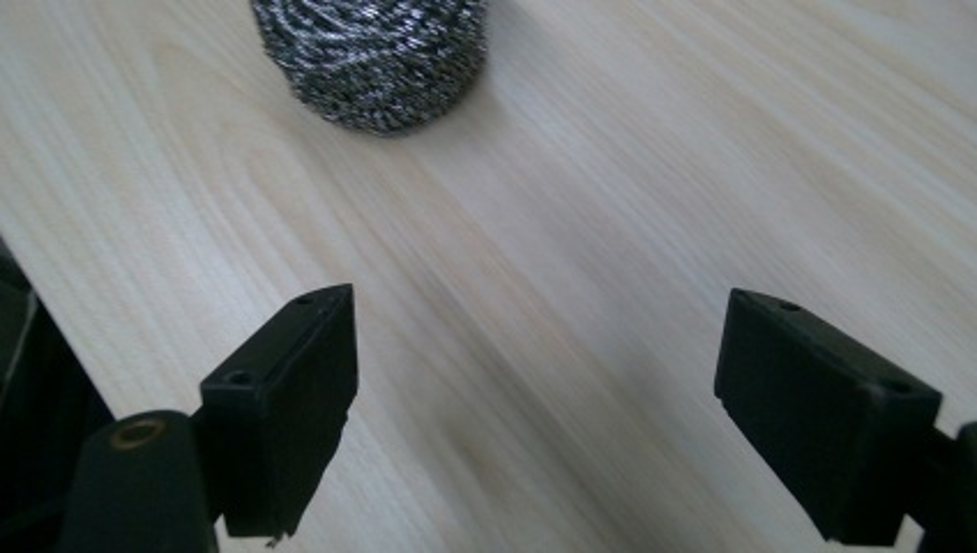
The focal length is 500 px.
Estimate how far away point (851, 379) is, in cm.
6.4
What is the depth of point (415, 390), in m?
0.13
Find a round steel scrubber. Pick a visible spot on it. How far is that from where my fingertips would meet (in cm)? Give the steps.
Where the fingertips would meet: pixel (527, 305), depth ≈ 11.2 cm
Round steel scrubber: pixel (379, 58), depth ≈ 11.2 cm
Ahead = object depth - fingertip depth = 11.2 - 11.2 = 0.0 cm
Right of the fingertips ≈ -3.3 cm
Down from the fingertips ≈ -5.5 cm
Total distance = √(ahead² + right² + down²) = √(0.0² + (-3.3)² + (-5.5)²) = 6.4 cm
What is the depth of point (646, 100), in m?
0.14
